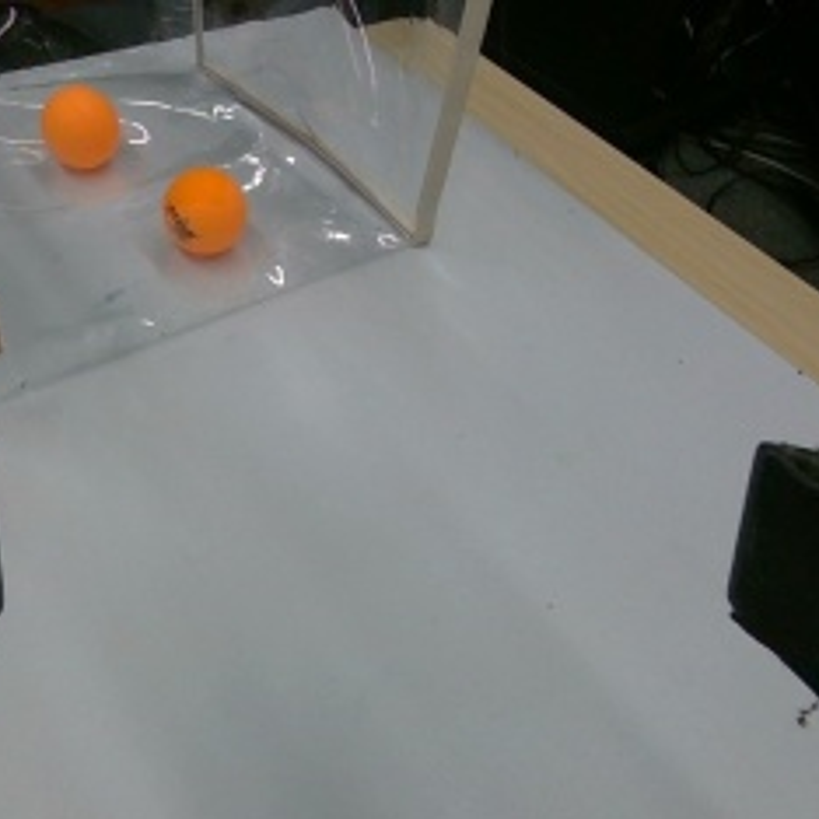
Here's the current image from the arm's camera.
How about the orange ball at pixel <82, 120>, does it exceed 2 cm across? (yes/no)
Answer:
Yes.
